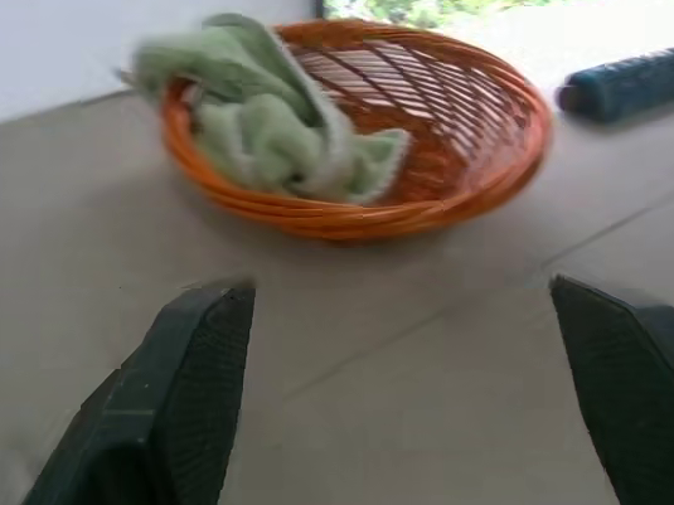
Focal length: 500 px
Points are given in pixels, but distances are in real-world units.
- distance from point (575, 307) to point (457, 242): 0.262 m
- d(point (431, 320), point (431, 120)): 0.188 m
- spatial distance point (396, 348) to point (498, 101): 0.204 m
